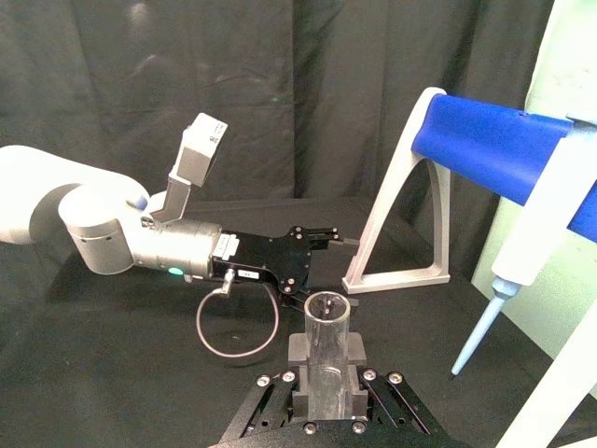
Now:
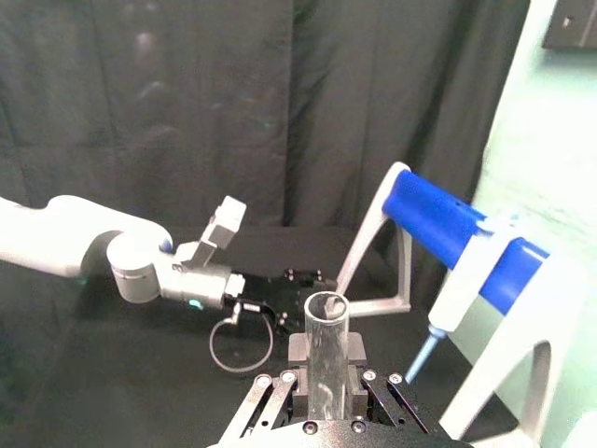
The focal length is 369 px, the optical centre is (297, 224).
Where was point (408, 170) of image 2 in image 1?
[442, 93]
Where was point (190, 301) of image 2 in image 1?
[171, 270]
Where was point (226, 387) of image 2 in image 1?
[222, 377]
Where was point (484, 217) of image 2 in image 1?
[567, 122]
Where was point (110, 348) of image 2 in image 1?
[82, 334]
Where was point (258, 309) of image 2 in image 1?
[257, 276]
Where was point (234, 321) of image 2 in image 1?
[226, 292]
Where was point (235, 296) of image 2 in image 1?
[226, 259]
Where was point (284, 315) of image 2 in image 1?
[291, 281]
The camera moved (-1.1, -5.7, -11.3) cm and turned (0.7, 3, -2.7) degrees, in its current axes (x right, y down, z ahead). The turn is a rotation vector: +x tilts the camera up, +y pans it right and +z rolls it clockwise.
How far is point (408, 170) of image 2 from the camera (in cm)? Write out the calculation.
Same point in image 1: (442, 93)
Lens distortion: small
Corrected for the turn = (442, 93) rotated by (-0.7, -3, 2.7) degrees = (425, 107)
Disparity in y = 107 - 170 = -63 px
Pixels from centre = 107 - 224 = -117 px
Depth = (focal length * move down - pixels from centre * move ahead) / disparity = (369 * (-5.7) - (-117) * (-11.3)) / (-63) = (-2103.3 - 1322.1) / (-63) = -3425.4 / (-63) = 54.4 cm
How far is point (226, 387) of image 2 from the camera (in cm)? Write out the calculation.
Same point in image 1: (222, 377)
Lens distortion: small
Corrected for the turn = (222, 377) rotated by (-0.7, -3, 2.7) degrees = (194, 380)
Disparity in x = 194 - 226 = -32 px
Pixels from centre = 194 - 297 = -103 px
Depth = (focal length * move right - pixels from centre * move ahead) / disparity = (369 * (-1.1) - (-103) * (-11.3)) / (-32) = (-405.9 - 1163.9) / (-32) = -1569.8 / (-32) = 49.1 cm
